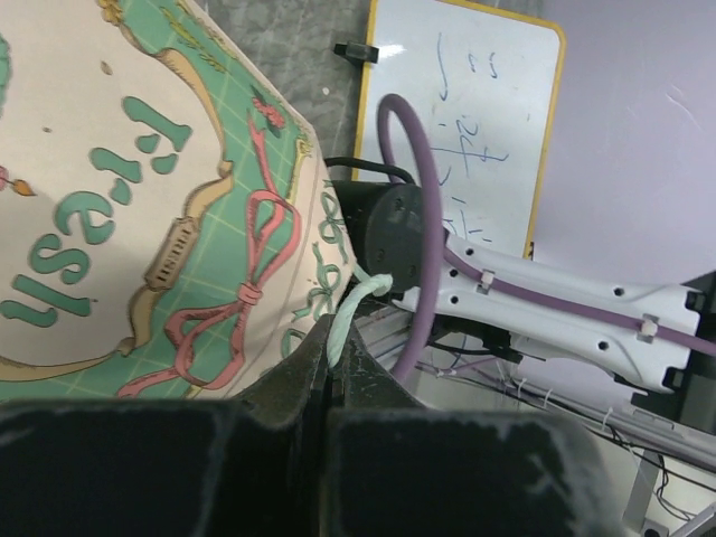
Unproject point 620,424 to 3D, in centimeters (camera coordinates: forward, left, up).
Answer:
(78.0, -47.4, -27.6)

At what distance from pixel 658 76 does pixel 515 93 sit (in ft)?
1.244

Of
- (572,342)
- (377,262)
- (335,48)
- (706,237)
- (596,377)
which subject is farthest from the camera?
(596,377)

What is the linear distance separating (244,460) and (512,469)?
0.96 inches

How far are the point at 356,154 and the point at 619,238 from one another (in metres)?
0.557

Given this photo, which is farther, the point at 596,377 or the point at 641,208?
the point at 596,377

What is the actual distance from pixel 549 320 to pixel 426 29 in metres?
0.300

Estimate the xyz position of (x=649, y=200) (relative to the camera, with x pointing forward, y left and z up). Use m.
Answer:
(0.701, -0.473, 0.114)

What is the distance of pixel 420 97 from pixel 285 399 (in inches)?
15.75

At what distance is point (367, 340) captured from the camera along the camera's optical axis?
21.07 inches

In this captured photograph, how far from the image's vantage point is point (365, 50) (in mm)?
388

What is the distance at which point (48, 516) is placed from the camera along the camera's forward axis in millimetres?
29

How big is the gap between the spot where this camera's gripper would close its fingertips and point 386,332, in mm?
415

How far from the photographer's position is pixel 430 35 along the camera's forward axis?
0.413 meters

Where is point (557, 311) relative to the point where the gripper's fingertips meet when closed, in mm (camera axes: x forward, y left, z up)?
(120, -123, -6)

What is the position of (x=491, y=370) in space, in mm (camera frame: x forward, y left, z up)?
(914, -282, -208)

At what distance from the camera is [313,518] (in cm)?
7.2

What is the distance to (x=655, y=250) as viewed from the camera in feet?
2.339

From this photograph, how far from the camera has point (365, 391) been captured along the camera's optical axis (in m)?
0.084

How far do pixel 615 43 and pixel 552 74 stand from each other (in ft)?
1.139

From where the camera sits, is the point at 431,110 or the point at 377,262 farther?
the point at 431,110

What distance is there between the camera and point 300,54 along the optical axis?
0.383 meters

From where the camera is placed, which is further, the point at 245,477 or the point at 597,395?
the point at 597,395

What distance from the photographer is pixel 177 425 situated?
0.107ft

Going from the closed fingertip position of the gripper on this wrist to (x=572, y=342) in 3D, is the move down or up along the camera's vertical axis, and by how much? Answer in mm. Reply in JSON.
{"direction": "down", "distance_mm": 25}

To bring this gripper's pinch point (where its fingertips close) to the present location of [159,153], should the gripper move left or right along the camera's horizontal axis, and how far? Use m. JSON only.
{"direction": "left", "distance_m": 0.064}

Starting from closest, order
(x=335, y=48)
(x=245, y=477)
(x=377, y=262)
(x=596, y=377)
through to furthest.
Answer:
(x=245, y=477) < (x=377, y=262) < (x=335, y=48) < (x=596, y=377)
